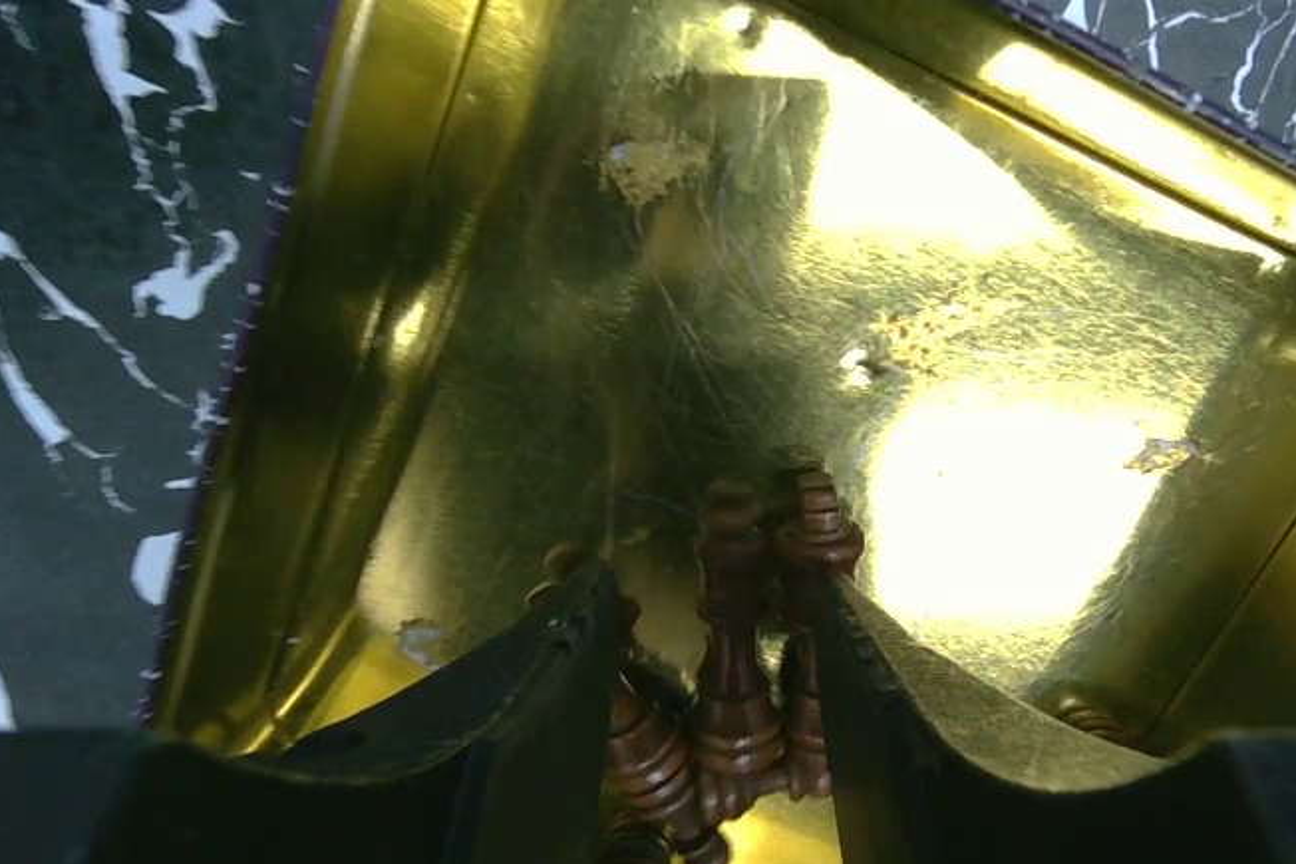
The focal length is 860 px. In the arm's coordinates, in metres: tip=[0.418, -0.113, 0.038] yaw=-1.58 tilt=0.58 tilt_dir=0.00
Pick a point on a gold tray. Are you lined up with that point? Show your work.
Gold tray: at (696, 233)
Going straight down, the gripper lands at: (712, 578)
Offset right in the image ≈ -0.003 m
Offset up in the image ≈ 0.059 m
Image right, in the arm's axes = (cos(yaw), sin(yaw)) = (cos(-1.58), sin(-1.58)) = (-0.009, -1.000)
Image up, in the arm's axes = (-sin(yaw), cos(yaw)) = (1.000, -0.009)
Move = offset right * image right + offset up * image up = -0.003 * (-0.009, -1.000) + 0.059 * (1.000, -0.009) = (0.059, 0.002) m
Target = tip + move = (0.418, -0.113) + (0.059, 0.002) = (0.477, -0.111) m
Distance to move = sqrt(0.059^2 + 0.002^2) = 0.059 m
Lined up (within 0.02 m)? 0.059 >= 0.02, so no
